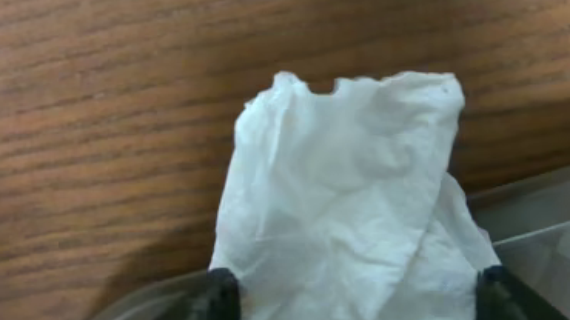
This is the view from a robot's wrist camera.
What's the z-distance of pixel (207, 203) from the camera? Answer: Relative to the camera, pixel (207, 203) sits at a depth of 13.6 cm.
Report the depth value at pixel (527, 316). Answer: The distance between the lens and pixel (527, 316) is 6.9 cm.
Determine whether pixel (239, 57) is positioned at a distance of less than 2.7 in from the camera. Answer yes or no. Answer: No
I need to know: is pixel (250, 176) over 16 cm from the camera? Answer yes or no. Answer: No
